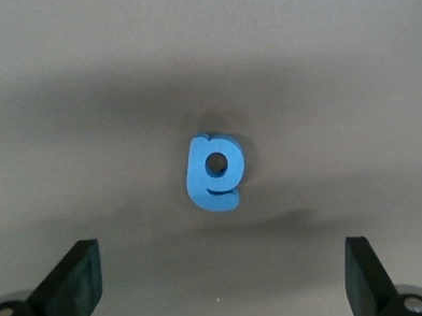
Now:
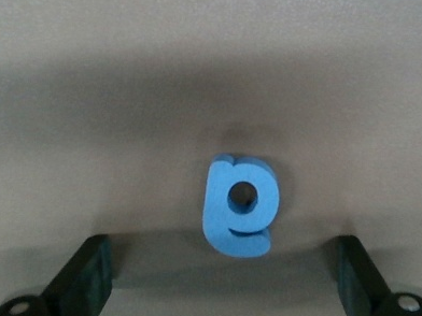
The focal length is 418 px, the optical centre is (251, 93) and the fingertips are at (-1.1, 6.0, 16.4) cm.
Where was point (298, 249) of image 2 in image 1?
[264, 205]
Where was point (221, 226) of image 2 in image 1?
[201, 187]
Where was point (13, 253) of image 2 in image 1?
[35, 222]
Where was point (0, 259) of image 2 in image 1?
[25, 228]
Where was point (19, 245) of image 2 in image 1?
[41, 216]
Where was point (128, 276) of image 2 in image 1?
[129, 232]
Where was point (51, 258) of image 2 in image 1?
[65, 225]
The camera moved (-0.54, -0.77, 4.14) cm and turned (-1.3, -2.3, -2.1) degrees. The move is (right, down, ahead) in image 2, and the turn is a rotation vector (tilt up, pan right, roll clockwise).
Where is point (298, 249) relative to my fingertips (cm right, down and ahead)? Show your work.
Match in image 1: (264, 205)
Lens distortion: small
Corrected for the turn = (264, 205) rotated by (1.3, 2.3, 2.1) degrees = (277, 196)
Parallax in y = 196 - 249 = -53 px
Pixels from centre = 196 - 93 = 103 px
Depth = (focal length * move down - pixels from centre * move ahead) / parallax = (418 * (-0.77) - 103 * 4.14) / (-53) = (-321.86 - 426.42) / (-53) = -748.28 / (-53) = 14.1 cm
Right of the camera = (x - centre x) * depth / focal length = (298 - 251) * 14.1 / 418 = 1.6 cm
Down from the camera = (y - centre y) * depth / focal length = (249 - 93) * 14.1 / 418 = 5.3 cm
Offset = (right, down, depth) - fingertips = (1.6, 5.3, 14.1) - (-1.1, 6.0, 16.4) = (2.7, -0.7, -2.3) cm
Would closing now pinch that exact spot? maybe
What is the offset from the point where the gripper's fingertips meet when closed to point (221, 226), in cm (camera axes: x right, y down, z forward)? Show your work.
Match in image 1: (201, 187)
Lens distortion: small
Corrected for the turn = (201, 187) rotated by (1.3, 2.3, 2.1) degrees = (215, 175)
Parallax in y = 175 - 226 = -51 px
Pixels from centre = 175 - 93 = 82 px
Depth = (focal length * move down - pixels from centre * move ahead) / parallax = (418 * (-0.77) - 82 * 4.14) / (-51) = (-321.86 - 339.48) / (-51) = -661.34 / (-51) = 13.0 cm
Right of the camera = (x - centre x) * depth / focal length = (221 - 251) * 13.0 / 418 = -0.9 cm
Down from the camera = (y - centre y) * depth / focal length = (226 - 93) * 13.0 / 418 = 4.1 cm
Offset = (right, down, depth) - fingertips = (-0.9, 4.1, 13.0) - (-1.1, 6.0, 16.4) = (0.2, -1.9, -3.4) cm
Would closing now pinch that exact spot? no
